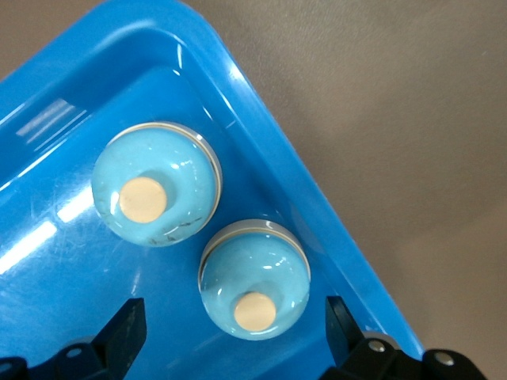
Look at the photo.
**Question:** Looking through the gripper camera, what's the vertical distance between the gripper's aim line and the blue tray at column 139, row 61? Give it in meters. A rough figure will do.
**Answer:** up 0.12

**Question:** Relative to the gripper, how far over to the left or right is the blue tray at column 139, row 61? Give it in meters. A rough figure will do.
**Answer:** left 0.04

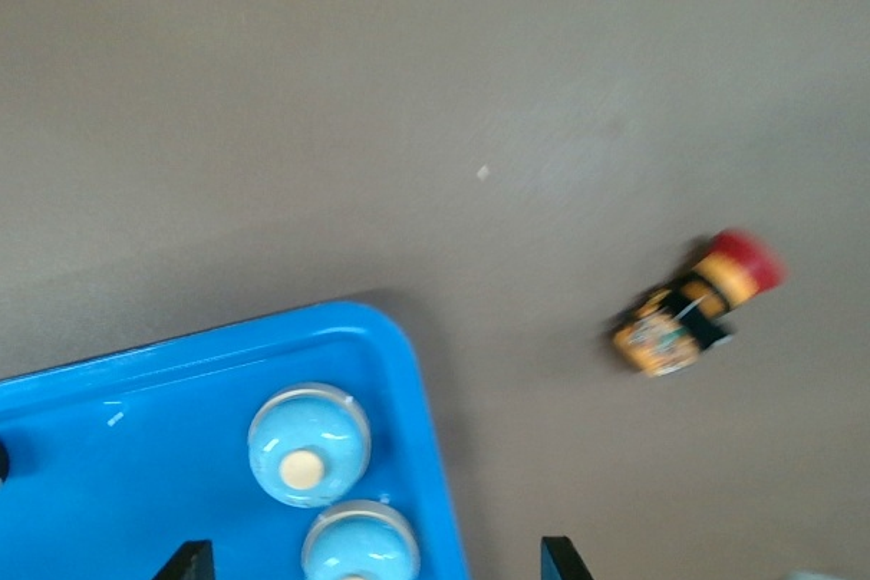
**Question:** Relative to the gripper, how far over to the left or right is the blue tray at column 128, row 448? Give it in meters. A rough figure will do.
**Answer:** left 0.15

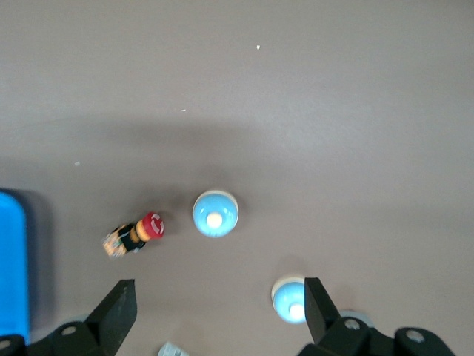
**Question:** Relative to the gripper, how far over to the left or right is the blue tray at column 13, row 257? Give it in meters. A rough figure will do.
**Answer:** left 0.32

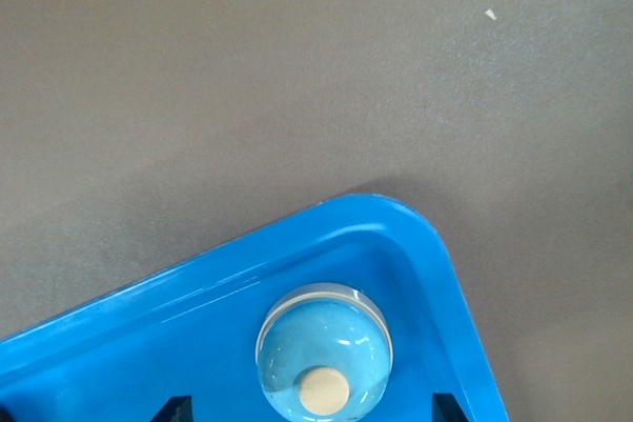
**Question:** Relative to the gripper, how far over to the left or right is the blue tray at column 87, row 376? Give it in meters. A rough figure will do.
**Answer:** left 0.12

